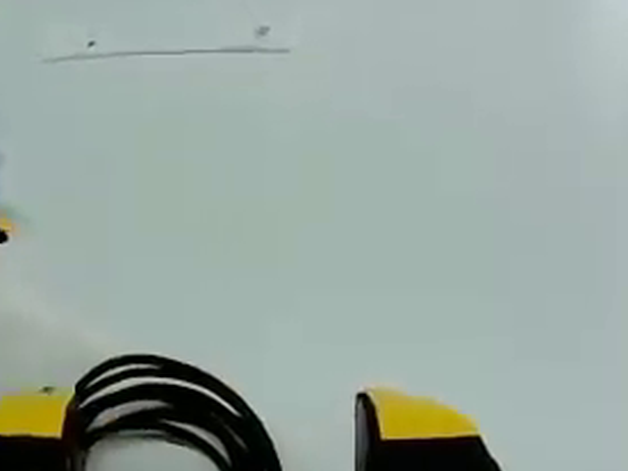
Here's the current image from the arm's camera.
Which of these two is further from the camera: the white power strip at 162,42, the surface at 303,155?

the white power strip at 162,42

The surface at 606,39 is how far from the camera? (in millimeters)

390 millimetres

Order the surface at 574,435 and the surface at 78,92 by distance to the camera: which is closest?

the surface at 574,435

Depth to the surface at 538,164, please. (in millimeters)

292 millimetres

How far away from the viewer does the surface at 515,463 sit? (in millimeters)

182 millimetres

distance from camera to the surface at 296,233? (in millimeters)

272 millimetres

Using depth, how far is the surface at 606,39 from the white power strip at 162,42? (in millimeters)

458 millimetres

